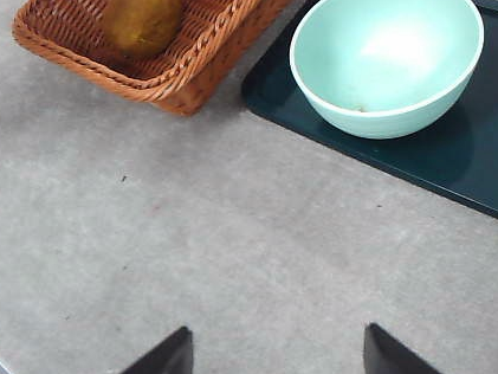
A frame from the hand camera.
1. Is the yellow-brown fruit at (142, 13) on the left or right of the gripper as seen in the photo?
Confirmed: left.
2. how far is the yellow-brown fruit at (142, 13) in front of gripper along the direction its pointing
Give it in centimetres.
About 34.1 centimeters, forward only.
